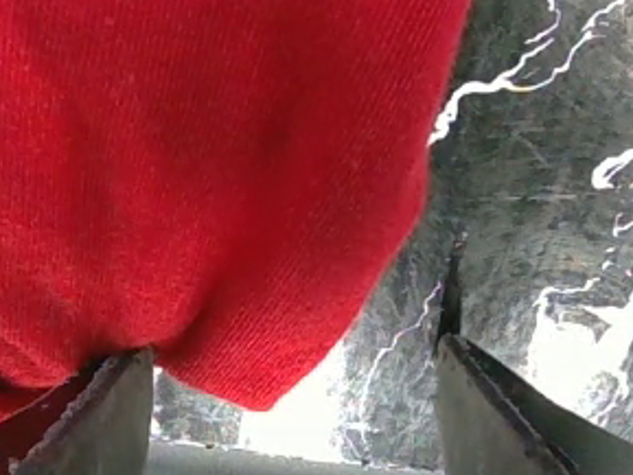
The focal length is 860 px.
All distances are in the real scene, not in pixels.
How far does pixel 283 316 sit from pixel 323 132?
28 mm

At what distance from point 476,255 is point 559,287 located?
0.016 metres

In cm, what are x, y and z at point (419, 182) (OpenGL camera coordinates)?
(1.4, 0.7, -11.4)

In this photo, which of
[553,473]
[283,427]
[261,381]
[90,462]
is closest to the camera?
[553,473]

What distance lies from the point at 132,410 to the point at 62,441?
0.036 metres

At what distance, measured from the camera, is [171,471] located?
0.586 feet

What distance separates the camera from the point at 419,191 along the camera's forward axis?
115 millimetres

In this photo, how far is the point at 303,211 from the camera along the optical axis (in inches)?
4.45

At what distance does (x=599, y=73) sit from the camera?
4.77 inches

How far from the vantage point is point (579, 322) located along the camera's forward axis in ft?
0.483

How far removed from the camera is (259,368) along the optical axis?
0.127 metres

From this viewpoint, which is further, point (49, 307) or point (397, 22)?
point (49, 307)

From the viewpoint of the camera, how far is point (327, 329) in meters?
0.123

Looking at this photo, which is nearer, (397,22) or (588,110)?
(397,22)

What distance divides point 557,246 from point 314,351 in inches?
1.71

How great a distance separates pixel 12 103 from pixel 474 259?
7.5cm

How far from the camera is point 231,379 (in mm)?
129

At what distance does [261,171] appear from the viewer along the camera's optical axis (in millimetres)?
113

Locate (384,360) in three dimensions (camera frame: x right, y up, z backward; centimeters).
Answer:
(1.2, -2.2, -15.2)

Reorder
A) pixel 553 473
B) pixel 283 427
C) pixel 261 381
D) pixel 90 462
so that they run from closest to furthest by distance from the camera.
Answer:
pixel 553 473 < pixel 90 462 < pixel 261 381 < pixel 283 427

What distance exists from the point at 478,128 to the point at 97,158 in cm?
5.5

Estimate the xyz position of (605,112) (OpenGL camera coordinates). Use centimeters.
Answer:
(4.2, 1.8, -12.4)

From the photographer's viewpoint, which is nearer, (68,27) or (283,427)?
(68,27)
